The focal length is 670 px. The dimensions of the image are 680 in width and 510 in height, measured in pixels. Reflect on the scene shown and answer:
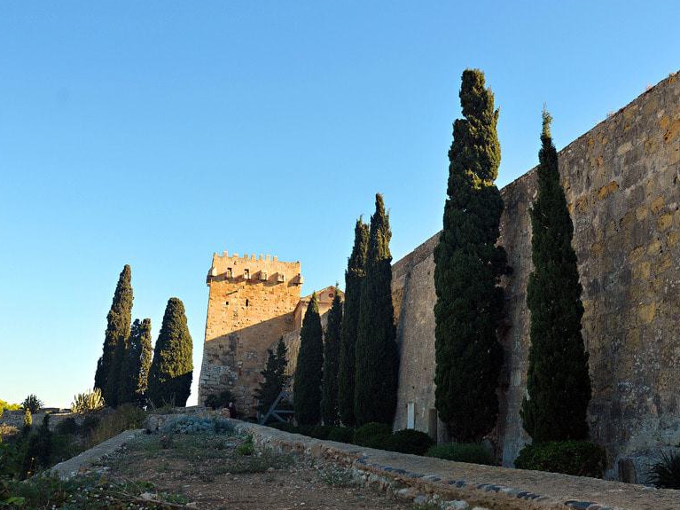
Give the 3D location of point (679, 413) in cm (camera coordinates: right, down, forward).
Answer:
(362, 169, 708)

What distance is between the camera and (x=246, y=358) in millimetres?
33838

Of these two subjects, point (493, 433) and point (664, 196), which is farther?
point (493, 433)

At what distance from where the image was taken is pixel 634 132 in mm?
8610

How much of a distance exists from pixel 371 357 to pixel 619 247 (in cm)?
939

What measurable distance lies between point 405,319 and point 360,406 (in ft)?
8.14

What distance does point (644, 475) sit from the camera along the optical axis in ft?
23.5

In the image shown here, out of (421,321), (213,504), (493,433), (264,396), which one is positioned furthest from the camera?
(264,396)

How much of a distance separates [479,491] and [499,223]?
317 inches

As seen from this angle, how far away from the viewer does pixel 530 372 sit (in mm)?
8913

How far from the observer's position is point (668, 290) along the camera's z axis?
7.54m

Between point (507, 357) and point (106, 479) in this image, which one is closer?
point (106, 479)

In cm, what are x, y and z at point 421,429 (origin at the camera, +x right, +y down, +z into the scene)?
(178, 380, 1452)

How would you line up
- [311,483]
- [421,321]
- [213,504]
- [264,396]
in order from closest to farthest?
[213,504]
[311,483]
[421,321]
[264,396]

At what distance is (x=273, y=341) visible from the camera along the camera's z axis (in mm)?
34670

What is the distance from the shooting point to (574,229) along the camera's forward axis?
31.4 feet

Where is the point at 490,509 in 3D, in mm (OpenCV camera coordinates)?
(1012, 1709, 4468)

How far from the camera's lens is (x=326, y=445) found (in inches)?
357

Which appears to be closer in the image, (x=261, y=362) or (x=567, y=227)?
(x=567, y=227)

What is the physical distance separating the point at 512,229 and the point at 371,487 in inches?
254

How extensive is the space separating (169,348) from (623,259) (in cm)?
2611

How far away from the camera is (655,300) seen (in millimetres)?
7730

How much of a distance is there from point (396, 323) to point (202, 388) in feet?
58.1
